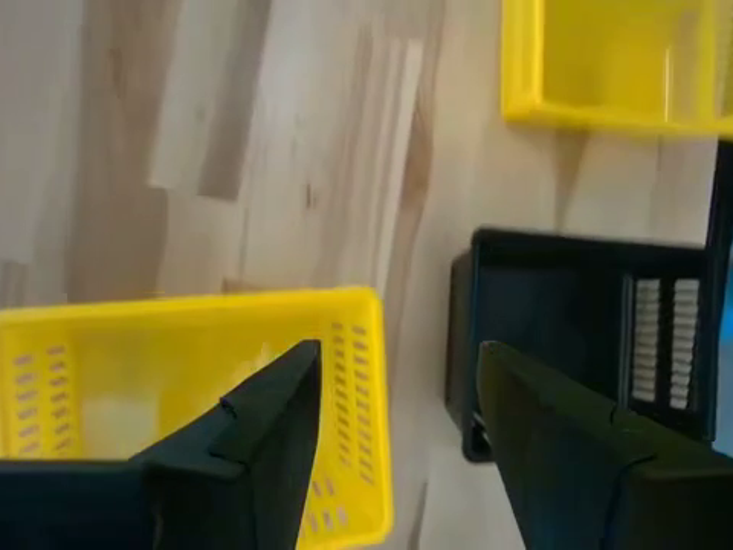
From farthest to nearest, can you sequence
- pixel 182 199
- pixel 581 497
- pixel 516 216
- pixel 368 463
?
pixel 516 216, pixel 182 199, pixel 368 463, pixel 581 497

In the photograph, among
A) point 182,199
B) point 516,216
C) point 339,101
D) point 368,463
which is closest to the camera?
point 368,463

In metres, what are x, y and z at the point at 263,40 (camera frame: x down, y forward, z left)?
(-0.126, 0.265, 0.056)

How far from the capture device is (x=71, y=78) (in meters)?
0.239

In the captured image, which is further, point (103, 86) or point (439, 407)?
point (439, 407)

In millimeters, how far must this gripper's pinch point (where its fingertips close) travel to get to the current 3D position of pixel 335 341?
149

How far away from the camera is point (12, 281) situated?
0.759ft

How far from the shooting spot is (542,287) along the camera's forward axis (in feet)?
1.022

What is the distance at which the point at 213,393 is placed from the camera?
256mm

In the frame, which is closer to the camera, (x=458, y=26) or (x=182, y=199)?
(x=182, y=199)

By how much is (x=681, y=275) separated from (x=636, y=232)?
4.4 cm

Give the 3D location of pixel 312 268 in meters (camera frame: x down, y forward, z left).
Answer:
(-0.004, 0.273, 0.030)

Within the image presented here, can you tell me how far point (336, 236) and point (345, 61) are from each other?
0.323ft

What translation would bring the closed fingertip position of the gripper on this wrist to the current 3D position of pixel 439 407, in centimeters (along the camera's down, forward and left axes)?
(5.9, 18.5, -3.4)

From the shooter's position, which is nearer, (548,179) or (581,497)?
(581,497)

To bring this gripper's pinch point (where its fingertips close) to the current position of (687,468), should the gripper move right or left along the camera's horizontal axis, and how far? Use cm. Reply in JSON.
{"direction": "right", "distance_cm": 2.8}

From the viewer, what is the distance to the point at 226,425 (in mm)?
67

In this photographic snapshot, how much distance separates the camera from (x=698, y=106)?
313 mm

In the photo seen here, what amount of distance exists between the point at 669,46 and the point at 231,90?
0.950 ft

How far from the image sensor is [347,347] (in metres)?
0.240

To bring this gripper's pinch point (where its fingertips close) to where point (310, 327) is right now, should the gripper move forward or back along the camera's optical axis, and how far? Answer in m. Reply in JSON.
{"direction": "forward", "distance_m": 0.159}

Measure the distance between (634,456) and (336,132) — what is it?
0.803 ft

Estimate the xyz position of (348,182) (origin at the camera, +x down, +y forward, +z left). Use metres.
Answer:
(-0.052, 0.279, 0.010)

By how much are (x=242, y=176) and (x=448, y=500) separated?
22.3 cm

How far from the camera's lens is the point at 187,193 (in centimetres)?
25.4

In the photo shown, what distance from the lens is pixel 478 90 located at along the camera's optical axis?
302 millimetres

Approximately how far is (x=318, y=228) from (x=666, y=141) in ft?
0.832
